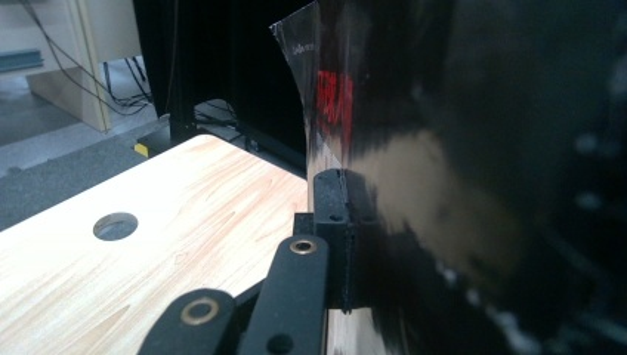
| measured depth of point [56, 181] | 123 centimetres. |
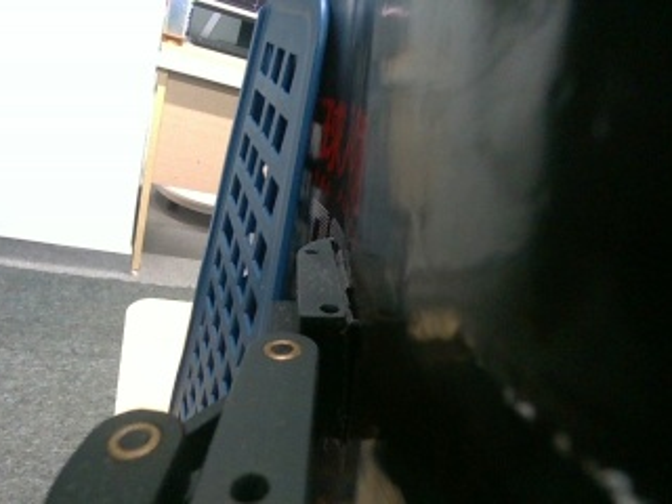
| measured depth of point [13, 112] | 115 centimetres. |
